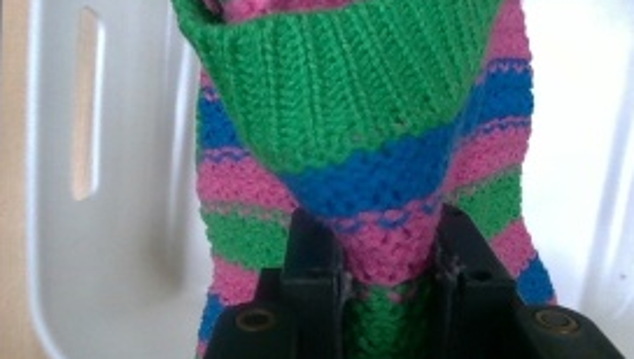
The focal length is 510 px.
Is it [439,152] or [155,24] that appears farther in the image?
[155,24]

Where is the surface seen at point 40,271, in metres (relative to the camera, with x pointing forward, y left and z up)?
(0.168, 0.092, -0.031)

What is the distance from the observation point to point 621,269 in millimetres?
257

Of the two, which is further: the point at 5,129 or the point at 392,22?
the point at 5,129

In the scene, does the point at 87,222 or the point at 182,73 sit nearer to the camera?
the point at 87,222

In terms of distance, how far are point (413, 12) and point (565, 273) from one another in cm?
22.8

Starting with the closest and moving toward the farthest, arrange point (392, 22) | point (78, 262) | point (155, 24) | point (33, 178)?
point (392, 22)
point (33, 178)
point (78, 262)
point (155, 24)

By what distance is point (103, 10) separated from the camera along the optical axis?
0.199 m

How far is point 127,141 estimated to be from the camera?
0.224 meters

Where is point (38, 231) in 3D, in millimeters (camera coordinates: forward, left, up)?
(167, 92, -17)

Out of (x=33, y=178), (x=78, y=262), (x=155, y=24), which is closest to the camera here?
(x=33, y=178)

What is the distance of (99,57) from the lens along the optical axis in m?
0.202

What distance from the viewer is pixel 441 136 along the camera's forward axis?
0.081 metres

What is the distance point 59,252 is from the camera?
0.587 ft

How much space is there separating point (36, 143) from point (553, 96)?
228 millimetres

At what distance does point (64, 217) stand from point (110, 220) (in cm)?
3.3

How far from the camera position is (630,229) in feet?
0.840

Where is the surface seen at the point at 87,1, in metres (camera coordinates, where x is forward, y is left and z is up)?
(0.188, 0.082, 0.064)

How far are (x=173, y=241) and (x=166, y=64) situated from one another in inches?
3.42

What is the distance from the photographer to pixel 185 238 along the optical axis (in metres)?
0.257

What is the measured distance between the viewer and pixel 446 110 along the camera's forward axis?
0.264ft

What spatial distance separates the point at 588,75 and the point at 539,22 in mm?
36

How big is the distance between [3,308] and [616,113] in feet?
1.082
